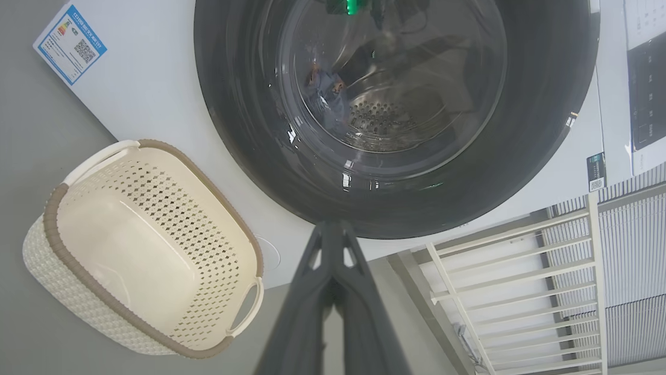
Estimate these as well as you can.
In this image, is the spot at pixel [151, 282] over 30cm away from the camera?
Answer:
Yes
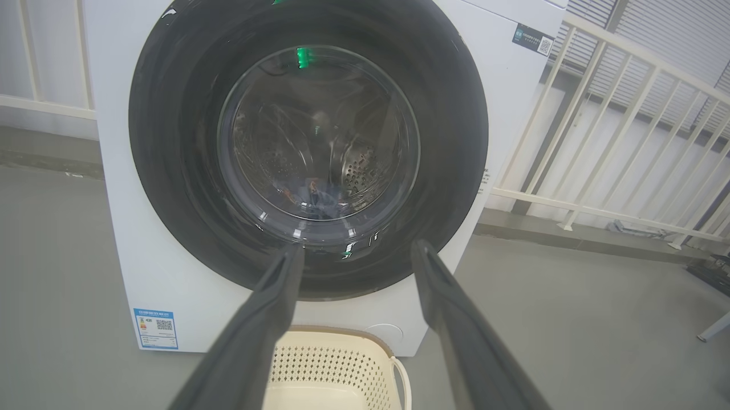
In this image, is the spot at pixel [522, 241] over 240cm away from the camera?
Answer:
No
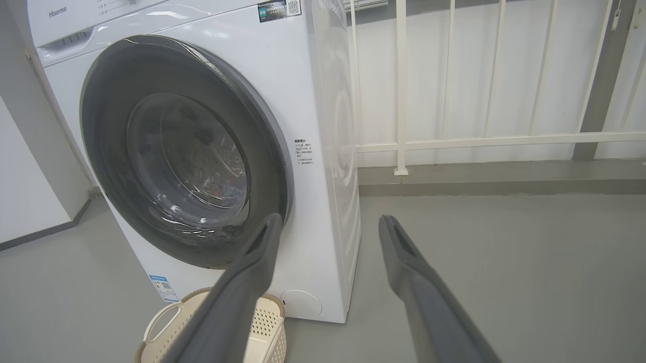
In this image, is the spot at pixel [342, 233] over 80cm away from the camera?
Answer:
No
